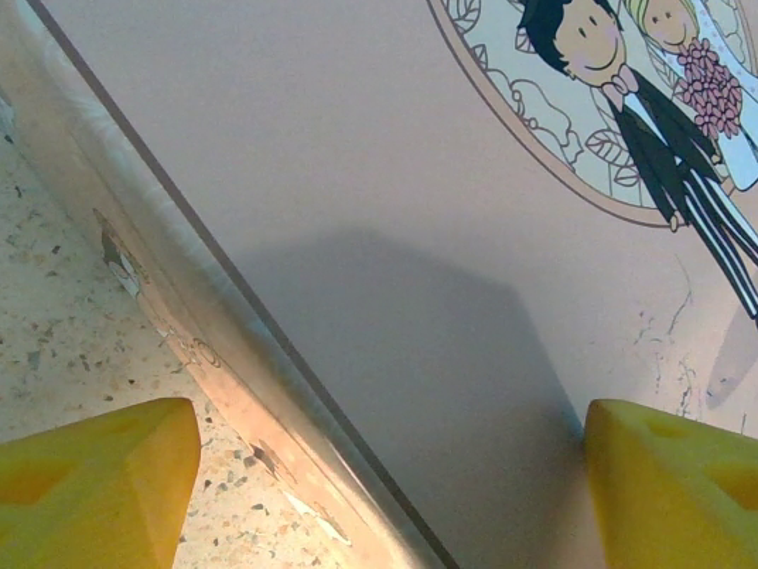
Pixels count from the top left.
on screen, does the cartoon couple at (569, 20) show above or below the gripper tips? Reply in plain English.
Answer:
In the 2D image, the cartoon couple at (569, 20) is above the gripper tips.
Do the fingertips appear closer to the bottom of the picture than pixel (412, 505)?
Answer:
No.
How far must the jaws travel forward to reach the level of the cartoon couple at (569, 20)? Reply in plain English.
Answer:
The forward distance from the fingertips along the approach axis to the cartoon couple at (569, 20) is 2.5 in.
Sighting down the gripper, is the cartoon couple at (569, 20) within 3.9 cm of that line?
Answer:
No
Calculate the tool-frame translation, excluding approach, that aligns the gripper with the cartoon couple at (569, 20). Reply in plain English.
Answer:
In the gripper's own frame, pointing the fingers straight at the cartoon couple at (569, 20) calls for a shift of 1.6 in to the right and 2.3 in up.
